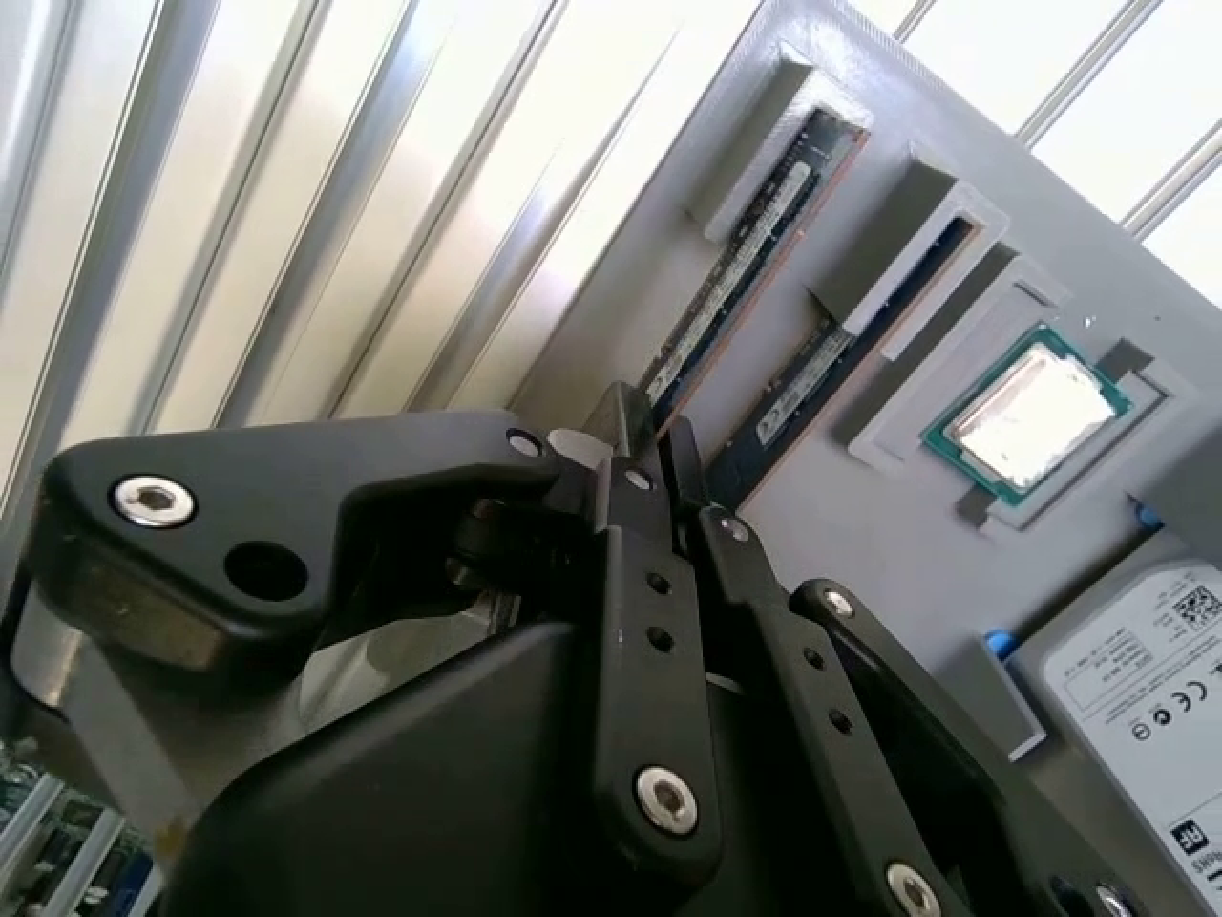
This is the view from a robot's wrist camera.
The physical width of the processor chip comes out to 3.7 centimetres.
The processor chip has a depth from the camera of 17.9 centimetres.
